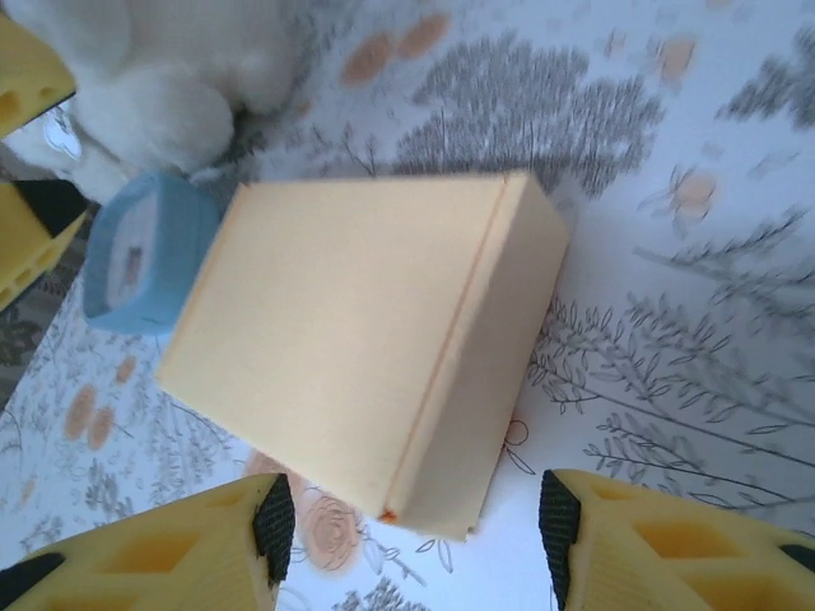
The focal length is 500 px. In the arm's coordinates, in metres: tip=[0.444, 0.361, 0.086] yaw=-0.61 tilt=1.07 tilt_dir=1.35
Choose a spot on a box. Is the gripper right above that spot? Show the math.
Box: at (344, 331)
Where the gripper would land: (552, 523)
Offset right in the picture ≈ -0.043 m
Offset up in the picture ≈ 0.056 m
Picture right, in the arm's axes = (cos(yaw), sin(yaw)) = (cos(-0.61), sin(-0.61)) = (0.820, -0.573)
Picture up, in the arm's axes = (-sin(yaw), cos(yaw)) = (0.573, 0.820)
Move = offset right * picture right + offset up * picture up = -0.043 * (0.820, -0.573) + 0.056 * (0.573, 0.820) = (-0.003, 0.071) m
New position = tip + move = (0.444, 0.361) + (-0.003, 0.071) = (0.441, 0.432) m
Length of the move = sqrt((-0.003)^2 + 0.071^2) = 0.071 m
Lined up (within 0.02 m)? 0.071 >= 0.02, so no
